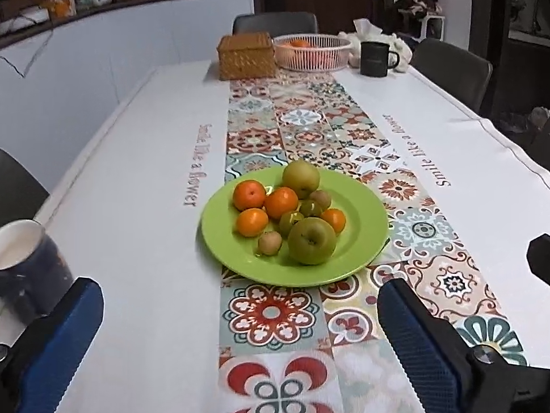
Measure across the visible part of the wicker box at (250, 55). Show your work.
Real size ≈ 15.3 cm
Opposite edges: (218, 58), (273, 54)
Size in pixels = √((273 − 218)² + (58 − 54)²) = 55 px
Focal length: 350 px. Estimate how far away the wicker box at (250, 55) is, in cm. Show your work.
Depth = focal length × real size / size in pixels = 350 × 15.3 / 55 = 97.4 cm
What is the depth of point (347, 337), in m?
0.284
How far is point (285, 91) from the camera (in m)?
0.841
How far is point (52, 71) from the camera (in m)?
1.280
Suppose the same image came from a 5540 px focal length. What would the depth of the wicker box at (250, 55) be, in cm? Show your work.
Depth = focal length × real size / size in pixels = 5540 × 15.3 / 55 = 1541.1 cm
